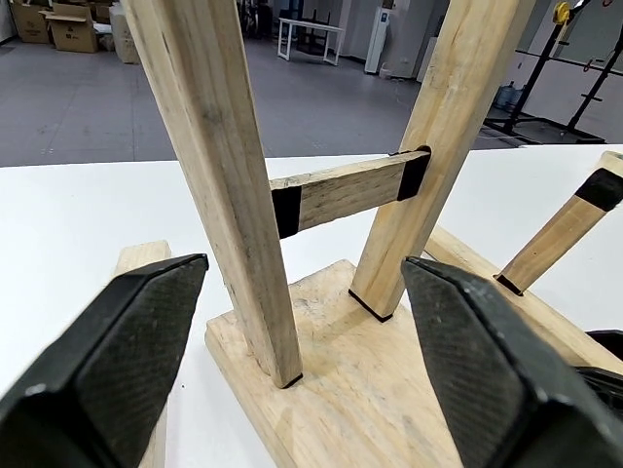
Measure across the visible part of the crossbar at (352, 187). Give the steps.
Physical size ≈ 2.5 cm
Opposite edges: (348, 164), (358, 212)
Apparent size = √((358 − 348)² + (212 − 164)²) = 49 px
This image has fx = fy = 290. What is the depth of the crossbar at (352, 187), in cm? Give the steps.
Distance from the camera = focal length × physical size / apparent size = 290 × 2.5 / 49 = 14.8 cm
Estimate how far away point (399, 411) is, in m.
0.169
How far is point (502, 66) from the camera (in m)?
0.143
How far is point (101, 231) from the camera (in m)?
0.280
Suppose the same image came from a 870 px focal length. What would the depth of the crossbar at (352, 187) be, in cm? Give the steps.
Distance from the camera = focal length × physical size / apparent size = 870 × 2.5 / 49 = 44.4 cm
